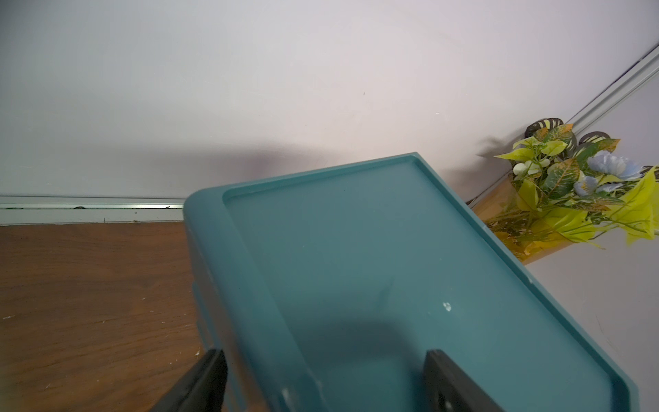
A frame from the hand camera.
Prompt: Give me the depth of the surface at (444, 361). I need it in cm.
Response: 8.5 cm or so.

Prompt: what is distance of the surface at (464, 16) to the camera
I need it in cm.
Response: Around 26.5 cm.

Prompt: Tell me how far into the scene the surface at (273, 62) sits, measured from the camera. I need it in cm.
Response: Roughly 24.1 cm.

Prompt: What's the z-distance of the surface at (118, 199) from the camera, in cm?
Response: The camera is 30.7 cm from the surface at (118, 199).

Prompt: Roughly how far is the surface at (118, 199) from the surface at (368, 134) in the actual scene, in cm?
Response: Estimated: 36.0 cm.

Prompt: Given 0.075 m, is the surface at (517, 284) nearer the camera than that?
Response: No

